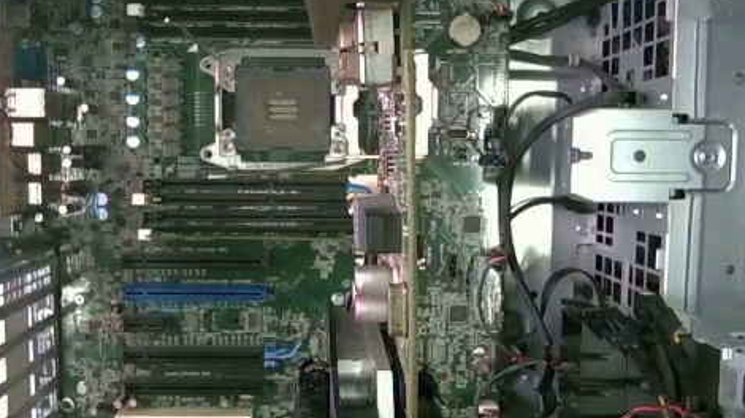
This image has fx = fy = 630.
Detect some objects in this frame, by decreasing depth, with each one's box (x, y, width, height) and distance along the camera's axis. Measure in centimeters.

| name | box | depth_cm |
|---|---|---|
| black RAM slot | [144, 212, 206, 24] | 39.7 |
| black RAM slot | [143, 176, 203, 28] | 39.6 |
| black RAM slot | [146, 201, 203, 22] | 39.4 |
| blue PCIe slot | [122, 282, 151, 22] | 39.4 |
| CPU socket | [200, 48, 160, 121] | 39.1 |
| black RAM slot | [143, 21, 169, 23] | 38.6 |
| black RAM slot | [146, 5, 162, 23] | 38.6 |

